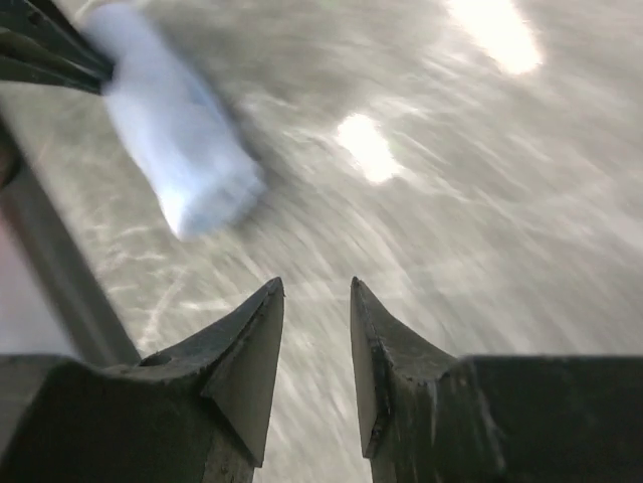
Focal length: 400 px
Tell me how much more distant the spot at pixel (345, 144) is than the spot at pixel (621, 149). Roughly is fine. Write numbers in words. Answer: Seven centimetres
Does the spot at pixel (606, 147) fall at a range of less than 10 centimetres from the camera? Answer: Nope
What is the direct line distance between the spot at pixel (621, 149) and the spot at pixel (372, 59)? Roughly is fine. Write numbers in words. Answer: Fourteen centimetres
